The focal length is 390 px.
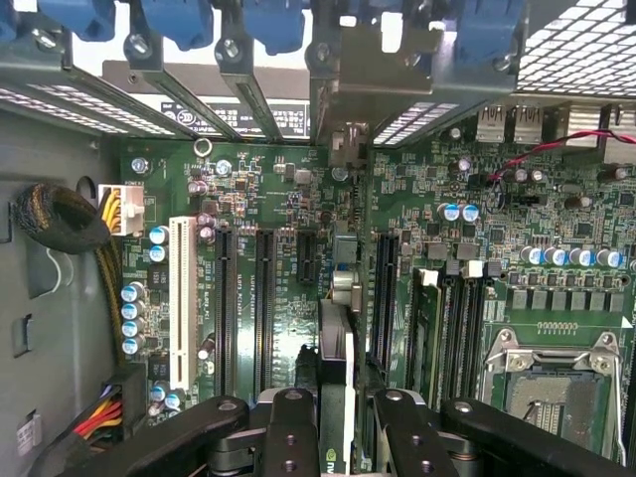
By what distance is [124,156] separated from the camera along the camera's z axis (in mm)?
194

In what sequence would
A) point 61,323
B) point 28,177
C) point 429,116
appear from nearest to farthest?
point 429,116 < point 28,177 < point 61,323

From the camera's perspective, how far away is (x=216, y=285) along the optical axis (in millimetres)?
201

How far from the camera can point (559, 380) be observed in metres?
0.210

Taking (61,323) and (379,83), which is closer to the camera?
(379,83)

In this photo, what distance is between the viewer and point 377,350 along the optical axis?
204 mm

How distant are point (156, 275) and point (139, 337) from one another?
34 millimetres

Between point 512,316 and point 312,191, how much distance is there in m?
0.125

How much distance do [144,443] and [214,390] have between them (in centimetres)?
13.2

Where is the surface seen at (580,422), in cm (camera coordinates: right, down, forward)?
(14.5, 9.9, 21.3)

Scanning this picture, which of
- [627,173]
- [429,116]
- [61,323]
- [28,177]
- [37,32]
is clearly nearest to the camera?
[37,32]

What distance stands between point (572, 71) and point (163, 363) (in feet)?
0.719

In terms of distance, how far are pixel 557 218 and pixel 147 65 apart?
202 millimetres

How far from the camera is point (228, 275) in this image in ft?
0.656

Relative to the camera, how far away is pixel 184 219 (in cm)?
18.7

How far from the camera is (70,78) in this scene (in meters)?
0.092

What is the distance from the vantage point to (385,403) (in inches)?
4.01

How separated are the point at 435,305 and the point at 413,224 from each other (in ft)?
0.149

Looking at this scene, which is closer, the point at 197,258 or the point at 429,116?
the point at 429,116

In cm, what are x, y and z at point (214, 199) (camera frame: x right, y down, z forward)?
(-5.2, -2.2, 19.8)

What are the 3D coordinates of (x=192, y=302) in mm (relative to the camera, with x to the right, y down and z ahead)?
(-63, 30, 197)

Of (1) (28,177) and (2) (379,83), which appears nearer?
(2) (379,83)

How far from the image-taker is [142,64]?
0.285 feet
